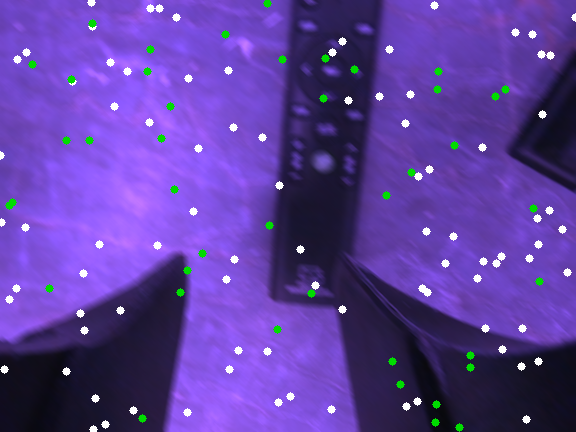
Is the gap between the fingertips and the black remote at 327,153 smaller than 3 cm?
no
